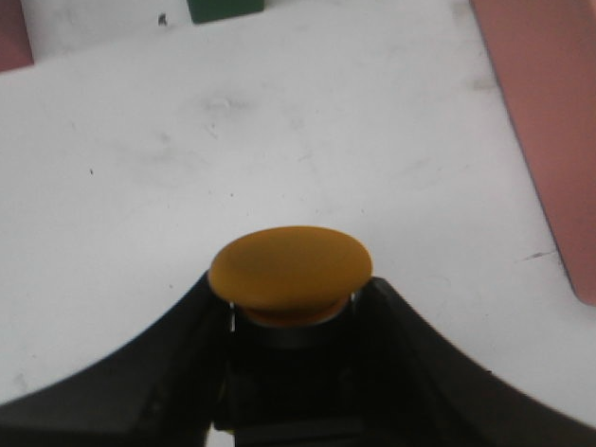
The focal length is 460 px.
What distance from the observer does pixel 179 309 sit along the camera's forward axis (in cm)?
9.7

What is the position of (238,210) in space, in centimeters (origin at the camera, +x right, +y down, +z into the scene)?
(-3.8, -0.8, 29.5)

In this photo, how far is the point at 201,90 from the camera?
0.302 metres

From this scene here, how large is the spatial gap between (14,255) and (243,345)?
0.234m

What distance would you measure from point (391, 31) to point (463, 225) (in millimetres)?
142

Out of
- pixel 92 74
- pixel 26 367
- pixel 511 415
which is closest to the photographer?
pixel 511 415

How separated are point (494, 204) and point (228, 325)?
0.820 ft

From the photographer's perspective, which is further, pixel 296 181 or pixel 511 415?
pixel 296 181

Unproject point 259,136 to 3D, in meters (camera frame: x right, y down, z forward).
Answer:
(-0.025, -0.057, 0.301)

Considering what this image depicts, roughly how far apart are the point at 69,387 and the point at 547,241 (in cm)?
31.0

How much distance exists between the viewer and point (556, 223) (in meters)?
0.298

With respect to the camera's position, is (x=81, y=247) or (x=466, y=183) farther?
(x=466, y=183)

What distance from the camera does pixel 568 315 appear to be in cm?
30.2

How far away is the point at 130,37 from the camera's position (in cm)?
30.2

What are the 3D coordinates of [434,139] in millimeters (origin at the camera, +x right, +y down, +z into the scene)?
(92, -56, 310)

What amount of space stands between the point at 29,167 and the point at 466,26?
0.992ft

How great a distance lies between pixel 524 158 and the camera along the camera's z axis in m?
0.313

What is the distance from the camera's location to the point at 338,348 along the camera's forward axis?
105mm

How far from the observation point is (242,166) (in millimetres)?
298

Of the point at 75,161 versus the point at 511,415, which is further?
the point at 75,161

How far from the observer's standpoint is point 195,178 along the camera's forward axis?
0.295m

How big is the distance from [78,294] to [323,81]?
8.01 inches

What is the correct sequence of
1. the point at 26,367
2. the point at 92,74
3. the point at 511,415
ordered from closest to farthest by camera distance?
the point at 511,415 → the point at 26,367 → the point at 92,74
